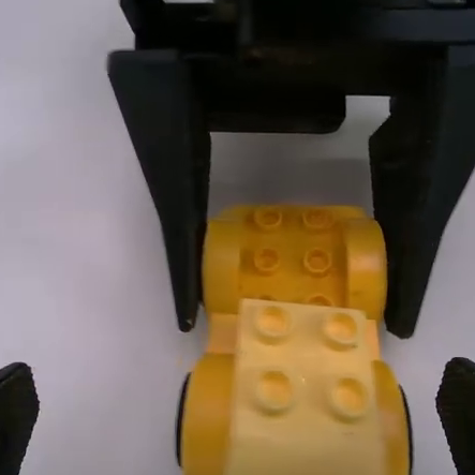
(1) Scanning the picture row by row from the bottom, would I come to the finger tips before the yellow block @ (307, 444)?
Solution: No.
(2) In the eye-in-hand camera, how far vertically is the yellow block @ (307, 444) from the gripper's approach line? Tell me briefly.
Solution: That's 0.4 inches down, gripper frame.
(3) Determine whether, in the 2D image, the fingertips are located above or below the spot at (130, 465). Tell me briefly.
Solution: The fingertips appear above the spot at (130, 465) in the 2D image.
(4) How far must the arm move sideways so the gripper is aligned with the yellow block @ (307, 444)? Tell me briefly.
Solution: 0.6 inches to the right or so.
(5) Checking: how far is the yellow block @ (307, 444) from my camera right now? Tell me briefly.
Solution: 3.6 inches or so.
